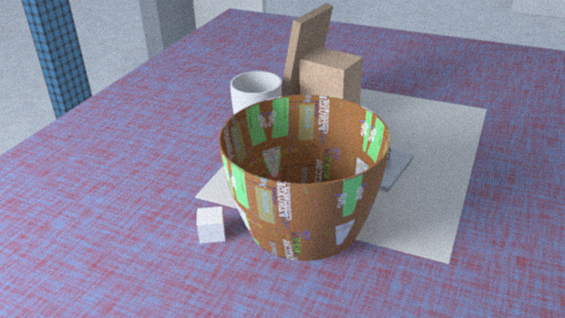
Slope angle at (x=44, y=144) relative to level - 0 degrees
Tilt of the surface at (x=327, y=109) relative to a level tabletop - 85 degrees
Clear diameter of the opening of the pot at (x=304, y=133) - 21 cm
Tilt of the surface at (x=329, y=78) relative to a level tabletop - 90 degrees
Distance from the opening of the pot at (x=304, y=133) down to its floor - 14 cm
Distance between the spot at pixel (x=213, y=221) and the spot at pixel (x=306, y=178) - 17 cm
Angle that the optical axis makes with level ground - 34 degrees
